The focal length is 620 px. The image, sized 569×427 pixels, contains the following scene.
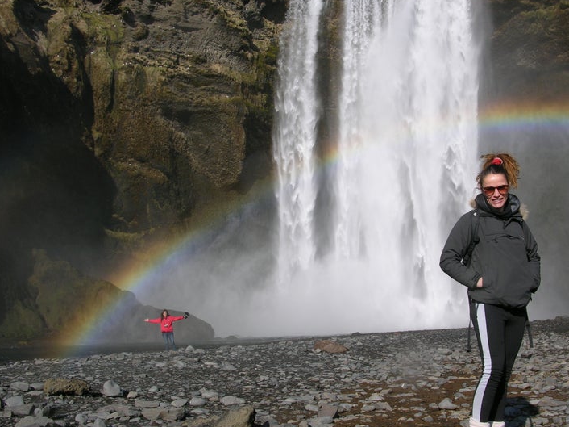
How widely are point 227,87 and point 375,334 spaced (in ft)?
64.2

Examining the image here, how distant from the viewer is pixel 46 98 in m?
30.5

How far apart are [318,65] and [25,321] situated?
20246 mm

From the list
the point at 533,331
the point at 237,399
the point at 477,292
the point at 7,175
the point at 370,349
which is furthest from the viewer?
the point at 7,175

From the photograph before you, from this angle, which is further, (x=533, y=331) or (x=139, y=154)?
(x=139, y=154)

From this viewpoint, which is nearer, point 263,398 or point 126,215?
point 263,398

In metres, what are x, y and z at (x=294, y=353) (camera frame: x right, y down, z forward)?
(0.22, 2.96, 13.12)

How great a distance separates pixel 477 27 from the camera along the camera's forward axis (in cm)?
2933

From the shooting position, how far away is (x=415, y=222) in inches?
1212

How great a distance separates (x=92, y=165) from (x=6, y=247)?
7094 millimetres

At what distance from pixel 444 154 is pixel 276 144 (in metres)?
9.84

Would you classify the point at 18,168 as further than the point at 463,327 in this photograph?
Yes

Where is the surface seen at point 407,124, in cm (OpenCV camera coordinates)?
(628, -453, 3136)

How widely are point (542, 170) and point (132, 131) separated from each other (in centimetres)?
2099

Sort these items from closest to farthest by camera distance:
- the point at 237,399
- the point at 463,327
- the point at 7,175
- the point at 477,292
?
the point at 477,292 < the point at 237,399 < the point at 463,327 < the point at 7,175

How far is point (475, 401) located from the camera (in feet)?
16.0

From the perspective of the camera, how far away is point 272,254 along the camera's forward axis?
34.5 m

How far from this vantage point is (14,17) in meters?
29.9

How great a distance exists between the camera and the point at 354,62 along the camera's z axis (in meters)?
34.2

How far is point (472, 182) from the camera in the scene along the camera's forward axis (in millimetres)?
29366

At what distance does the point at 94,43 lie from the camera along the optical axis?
3324 centimetres

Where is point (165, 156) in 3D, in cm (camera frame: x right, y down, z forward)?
(-638, -303, 3360)

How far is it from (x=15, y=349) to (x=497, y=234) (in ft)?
67.8
